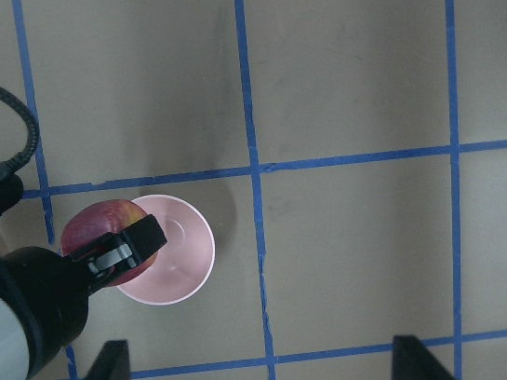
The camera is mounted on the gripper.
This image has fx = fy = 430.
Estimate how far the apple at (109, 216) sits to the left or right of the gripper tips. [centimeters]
left by 10.8

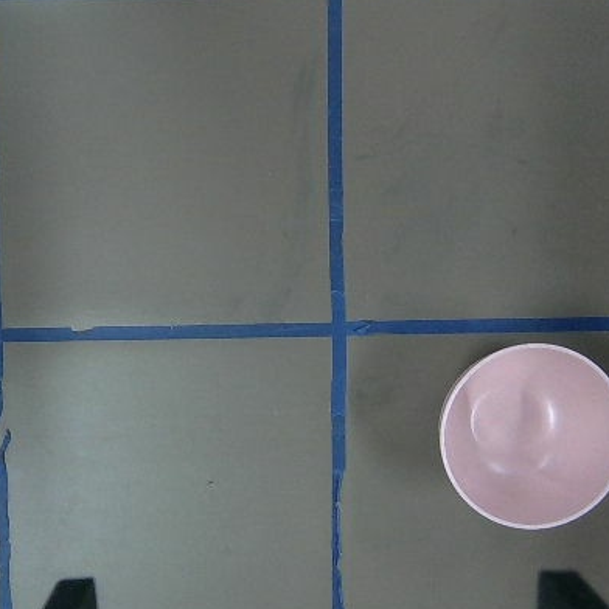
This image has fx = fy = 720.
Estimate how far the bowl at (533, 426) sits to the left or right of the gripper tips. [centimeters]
right by 17.9

